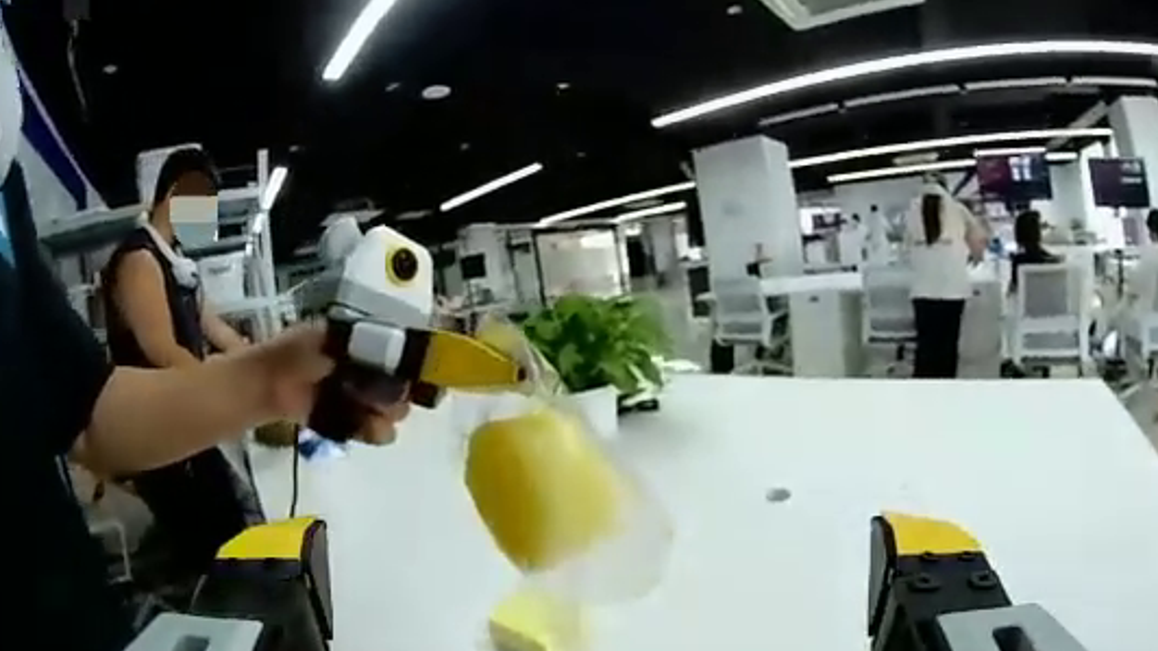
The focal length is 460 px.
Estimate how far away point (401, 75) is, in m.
2.810
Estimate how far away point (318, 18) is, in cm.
181.5
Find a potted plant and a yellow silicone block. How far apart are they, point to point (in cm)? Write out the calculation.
Potted plant: at (601, 342), depth: about 87.7 cm
Yellow silicone block: at (534, 625), depth: about 37.8 cm
Gap across the image: about 26.8 cm
Depth gap = 87.7 - 37.8 = 49.9 cm
Straight-line distance = sqrt(gap across the image^2 + depth gap^2) = sqrt(26.8^2 + 49.9^2) = 56.6 cm
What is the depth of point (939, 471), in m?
0.535
